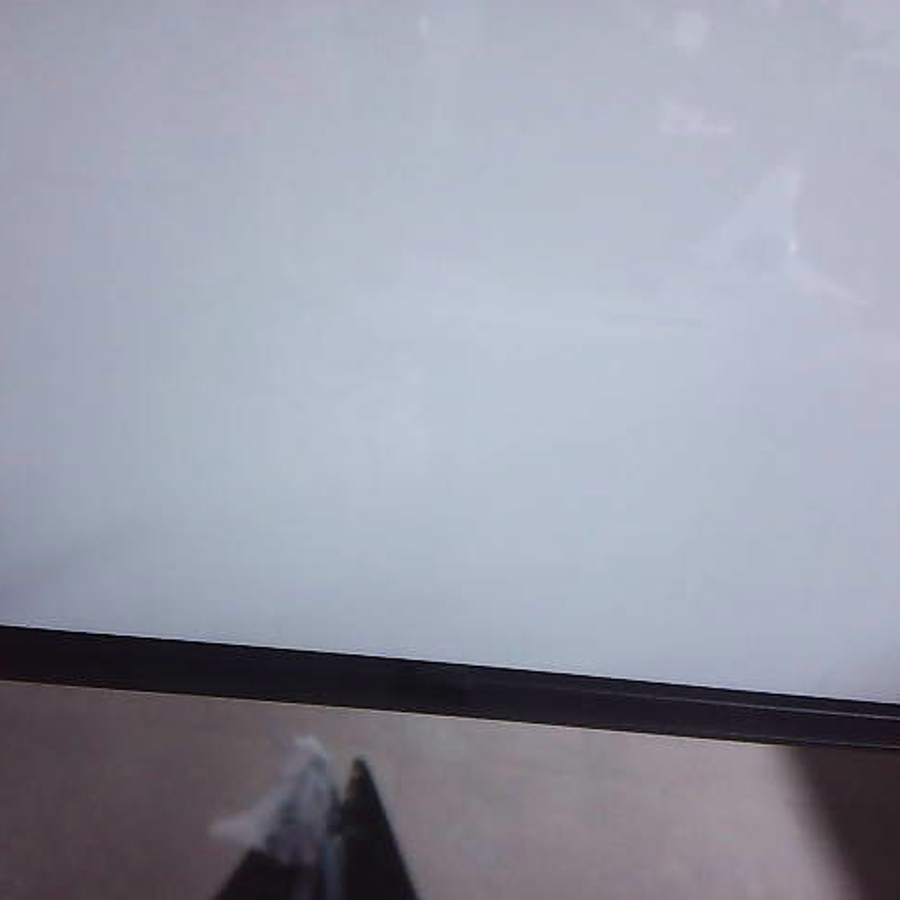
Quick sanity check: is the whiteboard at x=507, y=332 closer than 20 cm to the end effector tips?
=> no
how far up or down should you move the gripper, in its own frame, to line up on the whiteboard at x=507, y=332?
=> 6.5 cm down
